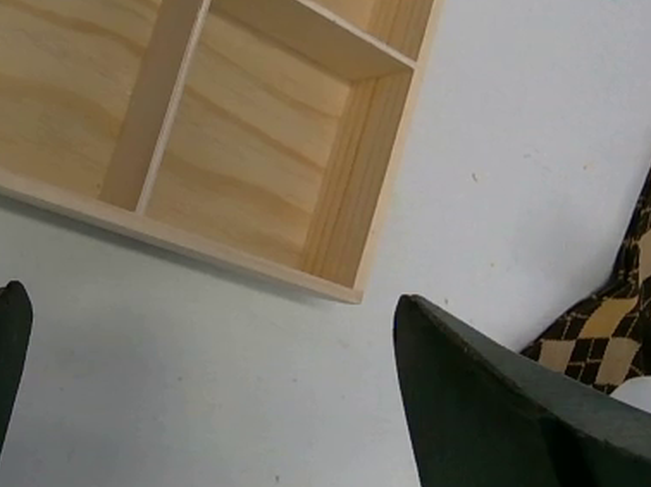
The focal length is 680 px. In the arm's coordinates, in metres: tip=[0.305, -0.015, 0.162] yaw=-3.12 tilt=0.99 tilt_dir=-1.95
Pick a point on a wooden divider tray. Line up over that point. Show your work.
Wooden divider tray: pixel (169, 83)
Where the gripper would land: (41, 266)
Gap right in the image ≈ 0.037 m
Gap up in the image ≈ 0.072 m
Image right, in the arm's axes = (cos(yaw), sin(yaw)) = (cos(-3.12), sin(-3.12)) = (-1.000, -0.022)
Image up, in the arm's axes = (-sin(yaw), cos(yaw)) = (0.022, -1.000)
Move = gap right × image right + gap up × image up = 0.037 × (-1.000, -0.022) + 0.072 × (0.022, -1.000) = (-0.035, -0.073) m
New position = tip + move = (0.305, -0.015) + (-0.035, -0.073) = (0.270, -0.088) m
Length of the move = √((-0.035)² + (-0.073)²) = 0.081 m
Lined up to begin with (within 0.02 m)? 0.081 ≥ 0.02, so no
